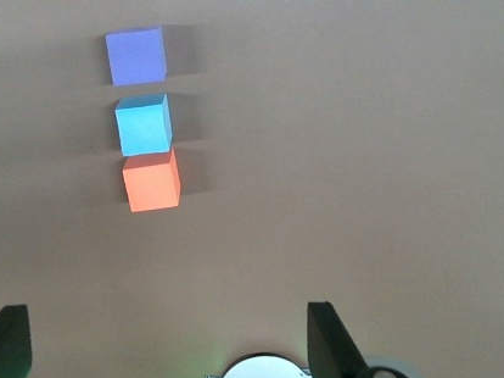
- need to line up on the blue block located at x=141, y=115, how much each way
- Left: 56 mm, up: 40 mm
- Give the sideways, vertical and forward/back distances from the fingertips to the purple block located at x=136, y=50.
- Left: 58 mm, up: 116 mm, forward: 395 mm
- Looking at the image, is the orange block located at x=152, y=182 situated on the gripper's left or right?
- Left
- How far must the end effector move forward until its tips are level with the orange block located at x=152, y=182?
- 434 mm
- How far in front of the end effector tip, along its axis, is the blue block located at x=141, y=115?
- 415 mm
